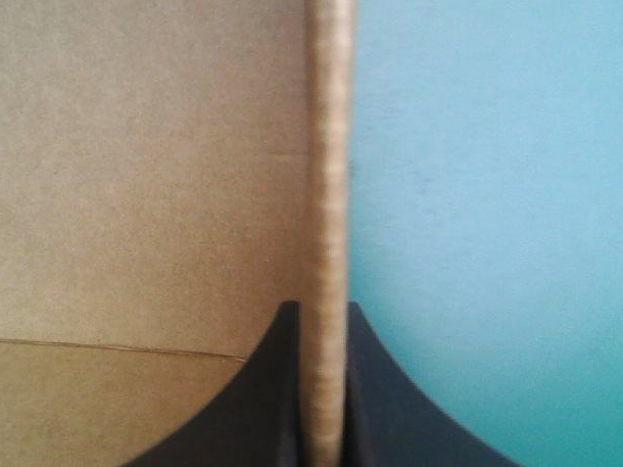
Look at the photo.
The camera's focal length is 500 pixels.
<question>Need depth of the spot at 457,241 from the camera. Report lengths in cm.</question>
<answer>The range from the camera to the spot at 457,241 is 30.1 cm.</answer>
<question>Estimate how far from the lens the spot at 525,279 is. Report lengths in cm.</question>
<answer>The photo places the spot at 525,279 at a depth of 30.2 cm.</answer>
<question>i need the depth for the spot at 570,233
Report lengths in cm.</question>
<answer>The camera sees the spot at 570,233 at a depth of 30.1 cm.</answer>
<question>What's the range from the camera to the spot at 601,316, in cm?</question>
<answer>The spot at 601,316 sits 30.3 cm from the camera.</answer>
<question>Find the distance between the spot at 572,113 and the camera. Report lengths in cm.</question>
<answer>In this image, the depth of the spot at 572,113 is roughly 29.7 cm.</answer>
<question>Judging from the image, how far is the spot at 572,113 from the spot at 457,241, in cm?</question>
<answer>The direct distance between the spot at 572,113 and the spot at 457,241 works out to 10.2 cm.</answer>
